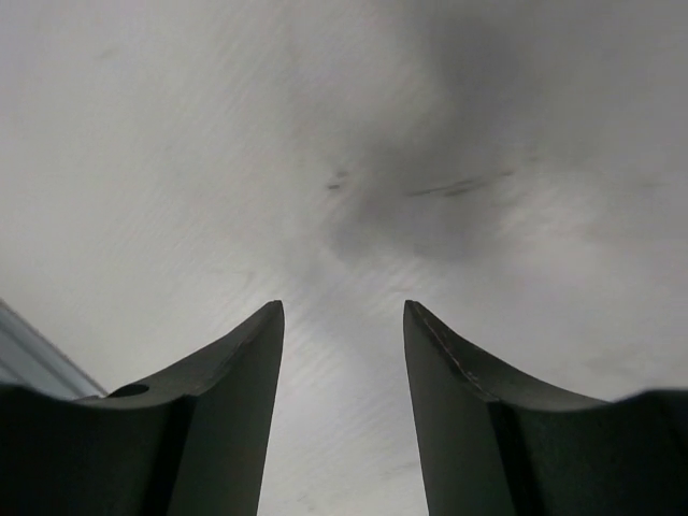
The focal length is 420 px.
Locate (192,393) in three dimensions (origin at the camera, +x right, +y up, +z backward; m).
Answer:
(-0.025, -0.021, -0.069)

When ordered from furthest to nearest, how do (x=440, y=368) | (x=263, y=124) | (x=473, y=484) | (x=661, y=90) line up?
(x=263, y=124), (x=661, y=90), (x=440, y=368), (x=473, y=484)

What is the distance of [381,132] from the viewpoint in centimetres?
16.8

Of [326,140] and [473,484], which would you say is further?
[326,140]

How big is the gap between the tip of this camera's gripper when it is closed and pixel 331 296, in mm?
53

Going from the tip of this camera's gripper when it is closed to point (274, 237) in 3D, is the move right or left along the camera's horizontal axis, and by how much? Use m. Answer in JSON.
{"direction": "left", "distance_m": 0.032}

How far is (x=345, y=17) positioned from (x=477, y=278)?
0.384 feet

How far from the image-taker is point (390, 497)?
0.801 feet

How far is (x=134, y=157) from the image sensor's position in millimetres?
197

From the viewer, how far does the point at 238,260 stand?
0.675 ft

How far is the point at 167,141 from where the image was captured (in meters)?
0.190

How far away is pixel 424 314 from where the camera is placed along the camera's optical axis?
129 millimetres

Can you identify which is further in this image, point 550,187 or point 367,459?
point 367,459

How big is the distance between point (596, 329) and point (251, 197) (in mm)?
162

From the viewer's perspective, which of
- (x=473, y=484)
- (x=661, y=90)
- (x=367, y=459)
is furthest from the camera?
(x=367, y=459)

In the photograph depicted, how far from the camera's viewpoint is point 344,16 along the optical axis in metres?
0.155

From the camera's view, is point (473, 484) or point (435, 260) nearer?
point (473, 484)

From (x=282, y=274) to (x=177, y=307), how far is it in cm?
6.6

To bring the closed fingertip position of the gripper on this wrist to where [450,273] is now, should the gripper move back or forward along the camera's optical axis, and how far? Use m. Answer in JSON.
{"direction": "forward", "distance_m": 0.035}

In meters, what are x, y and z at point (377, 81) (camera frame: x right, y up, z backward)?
(0.013, 0.070, -0.161)

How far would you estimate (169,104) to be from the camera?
0.183 meters

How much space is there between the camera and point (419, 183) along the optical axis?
17.2cm

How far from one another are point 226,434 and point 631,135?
164mm

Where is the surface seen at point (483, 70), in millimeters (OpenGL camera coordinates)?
(50, 70, -152)

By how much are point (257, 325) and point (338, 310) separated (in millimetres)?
90

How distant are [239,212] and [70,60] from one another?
10.0 centimetres

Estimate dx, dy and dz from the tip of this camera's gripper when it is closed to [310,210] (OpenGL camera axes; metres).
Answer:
(-0.014, 0.041, -0.038)
